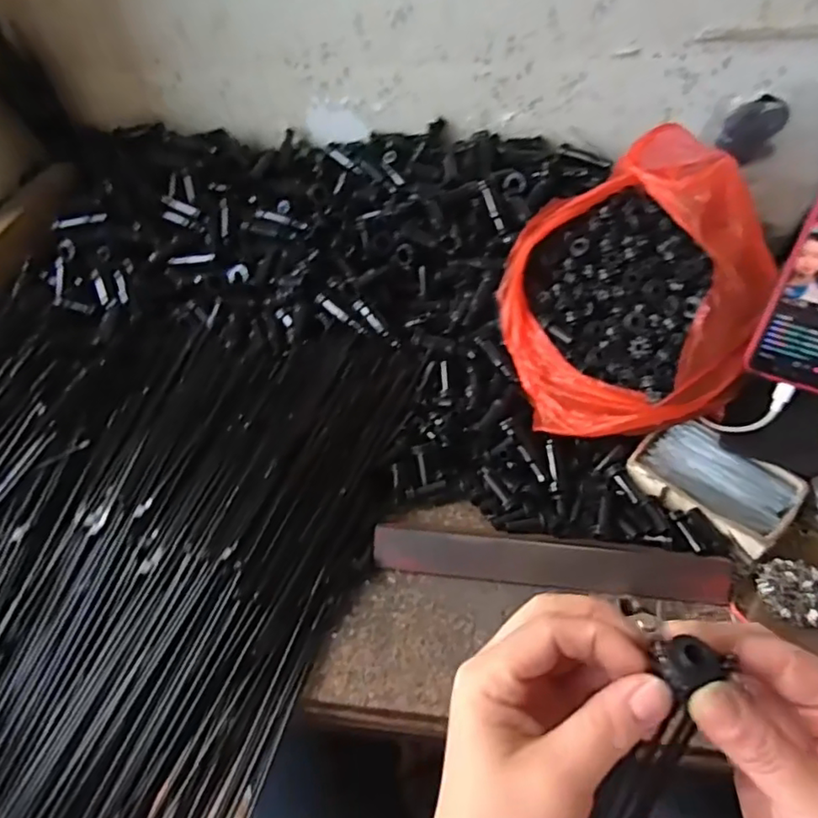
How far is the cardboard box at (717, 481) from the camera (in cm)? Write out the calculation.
Opposite edges: (645, 438), (788, 527)
Physical size: about 14.6 cm
Size in pixels = sqrt((788 - 645)^2 + (527 - 438)^2) = 168 px
Focal length: about 590 px
Distance = focal length * physical size / size in pixels = 590 * 14.6 / 168 = 51.3 cm
